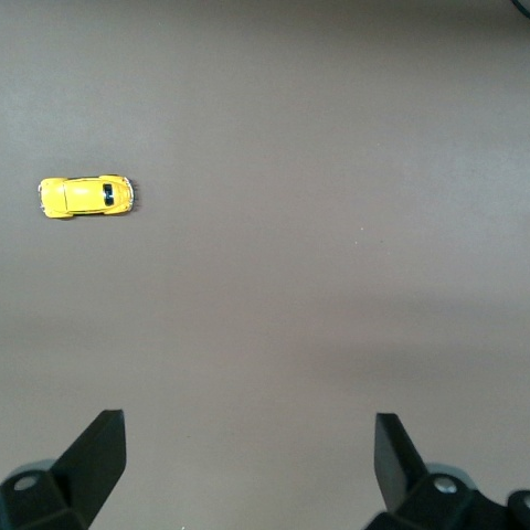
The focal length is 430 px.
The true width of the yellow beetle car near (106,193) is 4.2cm.
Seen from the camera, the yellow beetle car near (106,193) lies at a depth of 49.7cm.
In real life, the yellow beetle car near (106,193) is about 10.8cm long.
